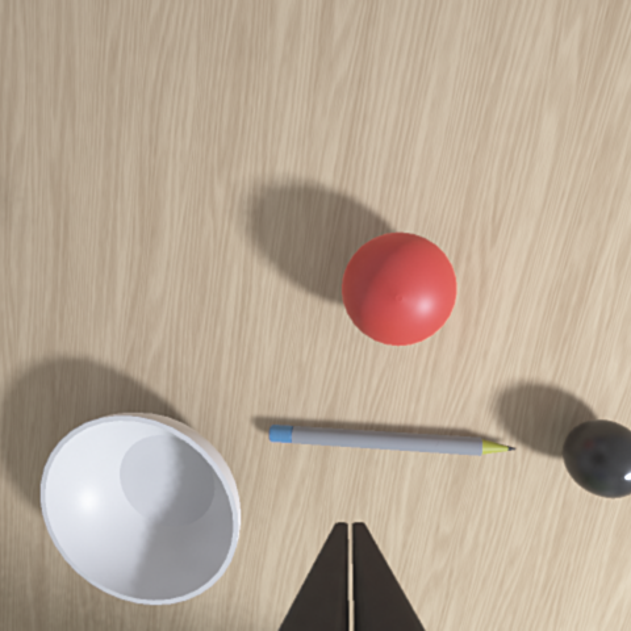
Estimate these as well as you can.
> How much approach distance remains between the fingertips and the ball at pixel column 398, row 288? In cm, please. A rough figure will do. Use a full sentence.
The axial distance from the jaws to the ball at pixel column 398, row 288 is 9 cm.
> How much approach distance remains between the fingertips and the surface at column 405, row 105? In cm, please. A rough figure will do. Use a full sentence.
The axial distance from the jaws to the surface at column 405, row 105 is 15 cm.
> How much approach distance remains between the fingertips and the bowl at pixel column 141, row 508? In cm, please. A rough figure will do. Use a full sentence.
The axial distance from the jaws to the bowl at pixel column 141, row 508 is 14 cm.
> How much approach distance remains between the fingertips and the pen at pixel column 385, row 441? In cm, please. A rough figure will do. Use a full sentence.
The axial distance from the jaws to the pen at pixel column 385, row 441 is 12 cm.
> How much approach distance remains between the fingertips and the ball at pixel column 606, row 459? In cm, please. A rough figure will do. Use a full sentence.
The axial distance from the jaws to the ball at pixel column 606, row 459 is 9 cm.
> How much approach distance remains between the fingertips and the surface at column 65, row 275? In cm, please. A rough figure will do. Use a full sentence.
The axial distance from the jaws to the surface at column 65, row 275 is 17 cm.
